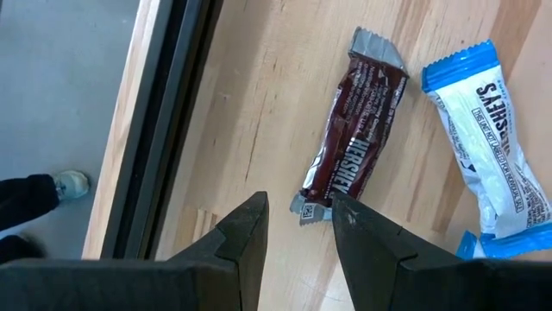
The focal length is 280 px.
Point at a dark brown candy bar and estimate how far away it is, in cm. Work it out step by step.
Location: (371, 89)
Edge pixels: (321, 219), (387, 41)
Apparent size = √((387 − 321)² + (219 − 41)²) = 190 px
Physical size ≈ 8.7 cm
Depth = focal length × physical size ÷ apparent size = 280 × 8.7 ÷ 190 = 12.8 cm
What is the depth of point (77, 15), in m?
1.08
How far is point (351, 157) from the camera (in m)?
0.13
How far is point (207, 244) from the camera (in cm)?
6.5
